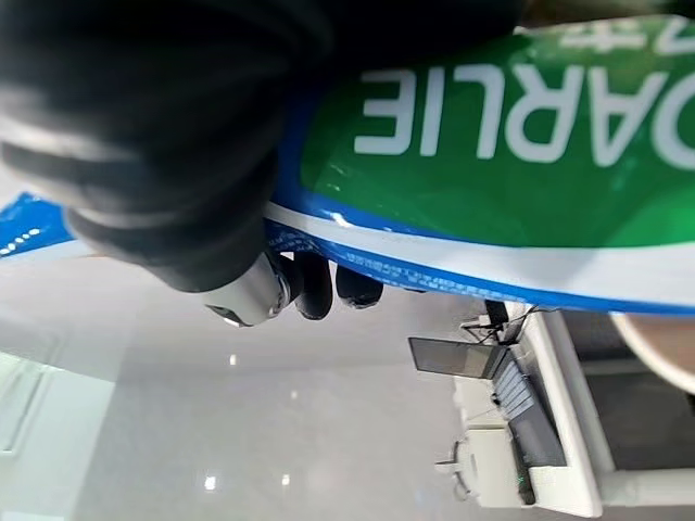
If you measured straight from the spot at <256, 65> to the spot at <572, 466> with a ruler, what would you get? 836 mm
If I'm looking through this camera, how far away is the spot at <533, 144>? 74 mm
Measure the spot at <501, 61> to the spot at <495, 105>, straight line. 9 mm
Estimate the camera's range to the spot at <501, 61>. 73 mm
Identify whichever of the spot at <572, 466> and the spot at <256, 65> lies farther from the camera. the spot at <572, 466>
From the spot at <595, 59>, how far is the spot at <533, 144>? 18 mm
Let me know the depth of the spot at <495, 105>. 75 mm
